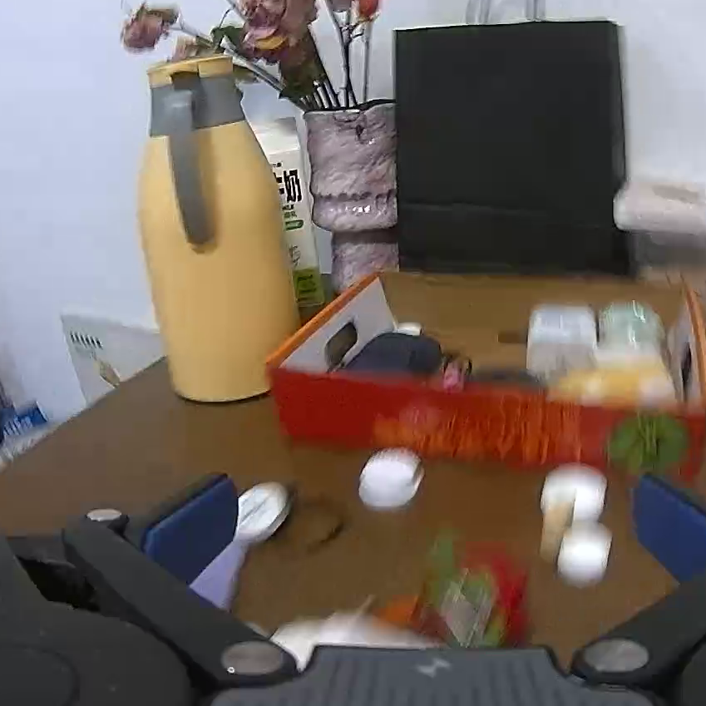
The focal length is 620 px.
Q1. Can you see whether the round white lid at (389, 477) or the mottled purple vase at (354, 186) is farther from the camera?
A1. The mottled purple vase

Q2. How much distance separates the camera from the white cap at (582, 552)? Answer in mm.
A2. 343 millimetres

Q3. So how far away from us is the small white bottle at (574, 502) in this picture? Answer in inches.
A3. 14.5 inches

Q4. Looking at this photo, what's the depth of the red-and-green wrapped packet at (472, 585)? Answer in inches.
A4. 11.0 inches

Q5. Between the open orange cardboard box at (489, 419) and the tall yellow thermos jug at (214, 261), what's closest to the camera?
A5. The open orange cardboard box

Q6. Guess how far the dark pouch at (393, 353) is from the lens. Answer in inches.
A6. 22.5 inches

